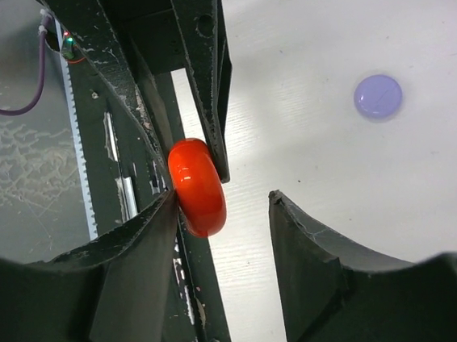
In this photo, of the case and the lavender disc, the more distant one is the lavender disc.
To grasp the lavender disc, the gripper must open about 5.0 cm.
From the case at x=197, y=187 to the lavender disc at x=379, y=97 it is 27.9 cm.
